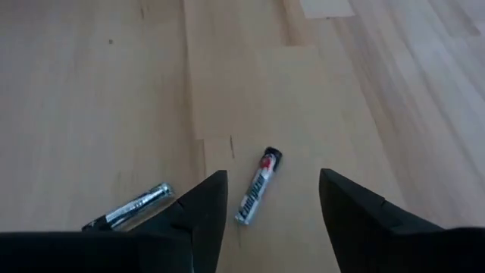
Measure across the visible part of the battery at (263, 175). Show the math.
Physical size ~ 4.3 cm
Endpoints: (240, 223), (276, 149)
Size in the image = sqrt((276 - 240)**2 + (223 - 149)**2) = 82 px
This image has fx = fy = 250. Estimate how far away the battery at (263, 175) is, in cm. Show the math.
Distance = focal length * physical size / size in the image = 250 * 4.3 / 82 = 13.1 cm
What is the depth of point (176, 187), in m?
0.131
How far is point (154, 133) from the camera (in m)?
0.143
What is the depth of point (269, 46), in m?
0.176
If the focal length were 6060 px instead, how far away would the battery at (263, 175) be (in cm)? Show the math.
Distance = focal length * physical size / size in the image = 6060 * 4.3 / 82 = 317.8 cm
